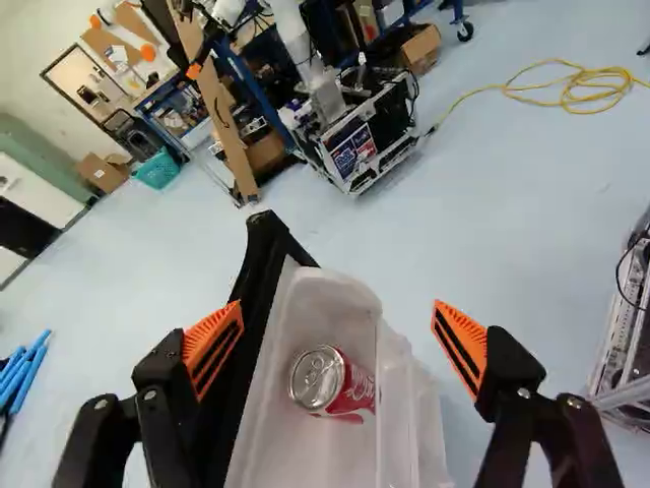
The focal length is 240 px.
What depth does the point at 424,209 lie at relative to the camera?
3.993 feet

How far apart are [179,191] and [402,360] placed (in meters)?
3.528

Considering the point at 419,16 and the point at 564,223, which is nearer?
the point at 564,223

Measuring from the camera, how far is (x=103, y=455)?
0.283 ft

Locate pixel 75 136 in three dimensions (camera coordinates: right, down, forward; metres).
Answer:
(-5.438, -2.443, 4.886)

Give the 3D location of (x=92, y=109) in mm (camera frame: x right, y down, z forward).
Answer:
(-5173, -3075, 4986)

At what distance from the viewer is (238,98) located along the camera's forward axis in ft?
7.121

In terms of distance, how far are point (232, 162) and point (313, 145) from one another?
85.4cm

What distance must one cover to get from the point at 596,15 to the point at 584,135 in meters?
1.305

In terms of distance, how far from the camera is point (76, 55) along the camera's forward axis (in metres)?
4.423

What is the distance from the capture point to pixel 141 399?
0.330 feet

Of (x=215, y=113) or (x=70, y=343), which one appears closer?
(x=215, y=113)

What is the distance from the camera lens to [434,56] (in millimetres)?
1967

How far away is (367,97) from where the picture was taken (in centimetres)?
118.4

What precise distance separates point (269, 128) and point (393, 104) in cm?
108.9

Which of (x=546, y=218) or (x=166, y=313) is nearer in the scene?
(x=546, y=218)

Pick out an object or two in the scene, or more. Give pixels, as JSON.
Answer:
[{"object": "bin", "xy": [394, 371]}]

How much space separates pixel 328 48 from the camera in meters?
1.775
